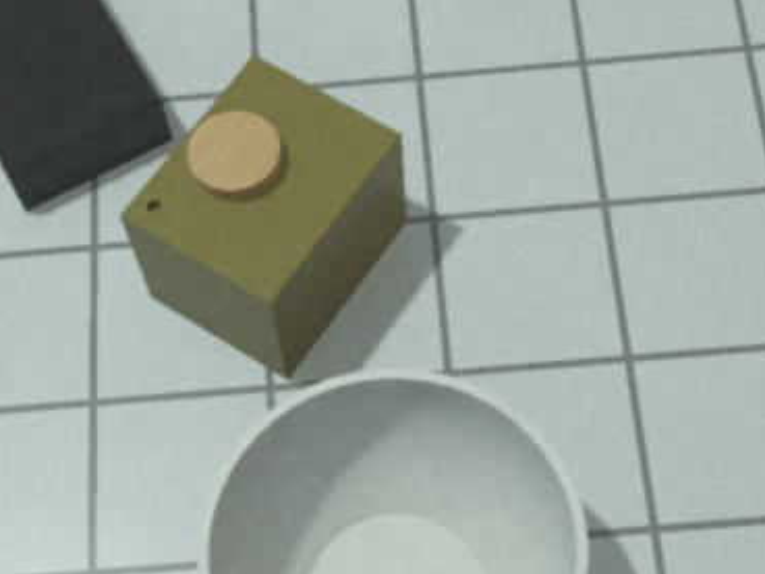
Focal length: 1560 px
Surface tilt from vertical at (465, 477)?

33°.

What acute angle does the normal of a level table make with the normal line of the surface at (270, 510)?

63°.

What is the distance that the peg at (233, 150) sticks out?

0.007 meters.

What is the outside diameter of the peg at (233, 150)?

0.029 meters.

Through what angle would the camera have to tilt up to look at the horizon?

62°.

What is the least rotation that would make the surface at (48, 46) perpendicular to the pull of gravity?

0°.

